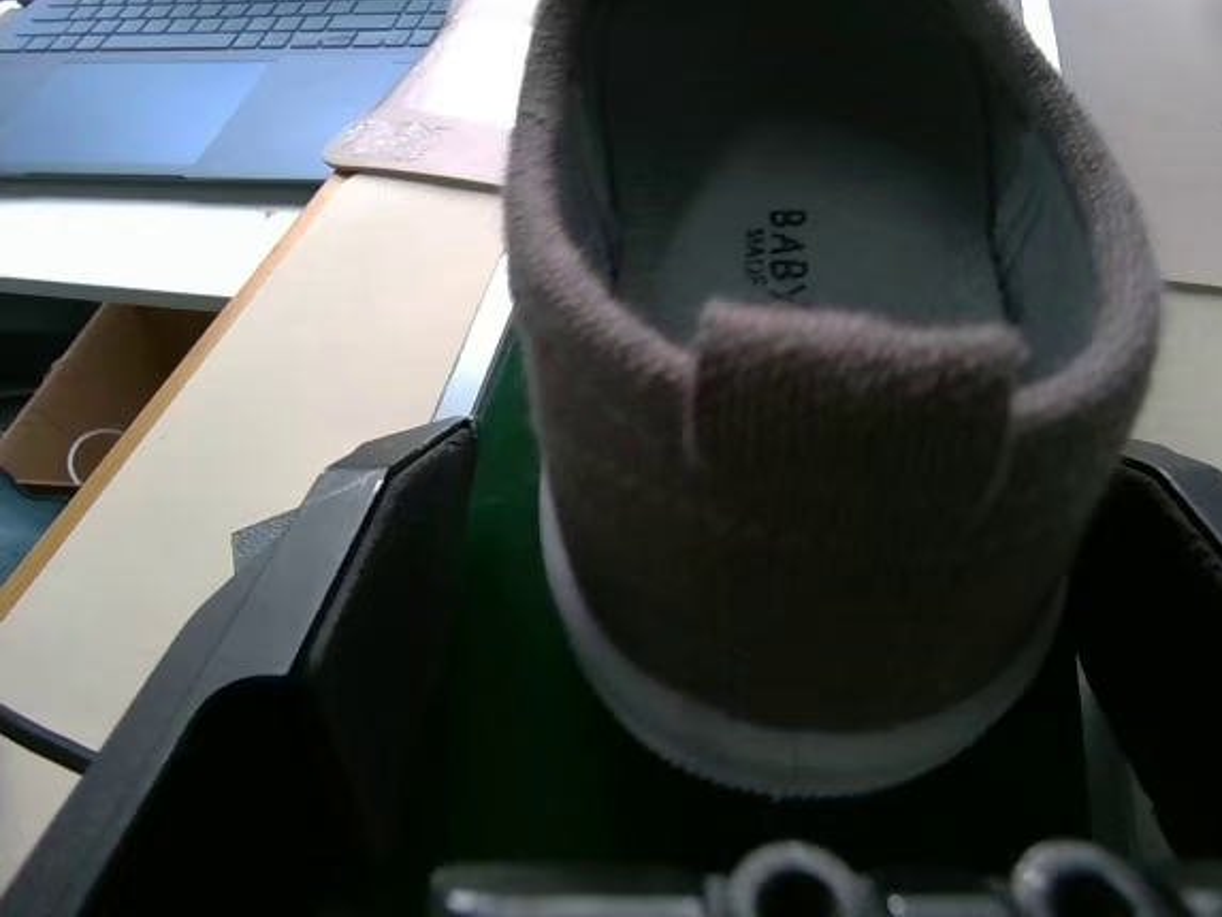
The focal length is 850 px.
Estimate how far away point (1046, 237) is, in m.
0.077
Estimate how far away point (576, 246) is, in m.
0.069
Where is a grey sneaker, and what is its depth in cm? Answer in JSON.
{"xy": [837, 278], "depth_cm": 10.0}
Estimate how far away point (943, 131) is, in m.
0.093
